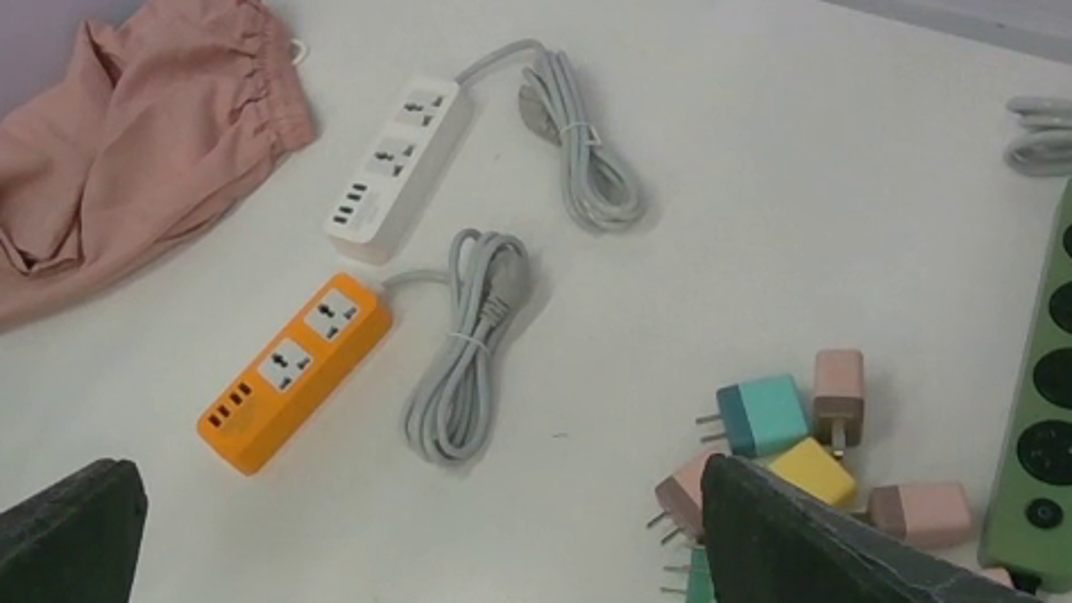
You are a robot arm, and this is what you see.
For a two-finger grasp, how wide is the orange socket strip at (273,395)?
A) 27 mm
B) 55 mm
C) 38 mm
D) 78 mm
Answer: B
Which one is farther, camera-wise: the orange socket strip at (273,395) or the pale pink plug at (921,513)?
A) the pale pink plug
B) the orange socket strip
Answer: B
How much length does the orange socket strip at (273,395) have?
A) 86 mm
B) 157 mm
Answer: B
